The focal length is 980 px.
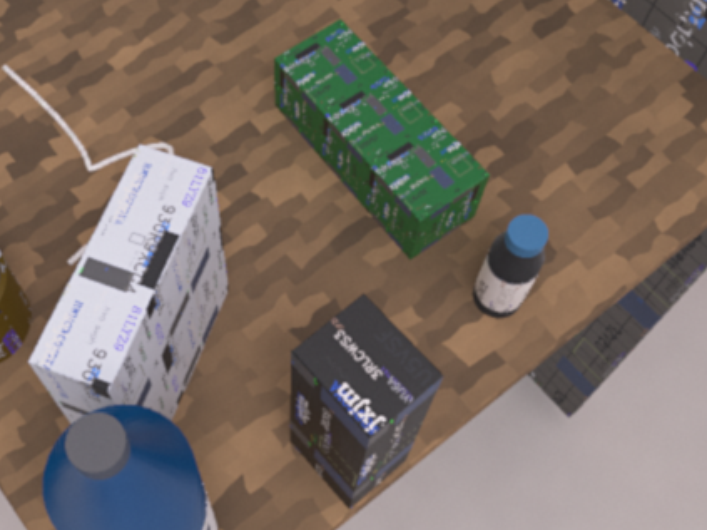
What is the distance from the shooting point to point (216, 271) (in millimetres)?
781

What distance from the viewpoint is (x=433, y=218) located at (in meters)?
0.824

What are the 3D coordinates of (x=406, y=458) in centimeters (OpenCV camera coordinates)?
(4.2, 15.5, 79.9)

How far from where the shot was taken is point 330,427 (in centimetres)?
65.4

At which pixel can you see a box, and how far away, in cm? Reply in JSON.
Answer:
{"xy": [139, 293], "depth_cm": 62.2}

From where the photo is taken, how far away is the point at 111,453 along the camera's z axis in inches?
18.61

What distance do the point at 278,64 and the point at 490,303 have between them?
278mm

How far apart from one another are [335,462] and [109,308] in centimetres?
20.4

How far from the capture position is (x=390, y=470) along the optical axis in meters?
0.775

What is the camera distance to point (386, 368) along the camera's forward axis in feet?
1.995

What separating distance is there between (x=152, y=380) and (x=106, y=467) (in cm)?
22.5

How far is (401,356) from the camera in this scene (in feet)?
2.008

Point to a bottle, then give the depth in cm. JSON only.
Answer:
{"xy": [510, 266], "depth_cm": 77.6}

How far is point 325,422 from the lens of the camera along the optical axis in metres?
0.656

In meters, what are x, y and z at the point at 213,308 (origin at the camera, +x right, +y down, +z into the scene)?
(-0.117, 0.036, 0.814)
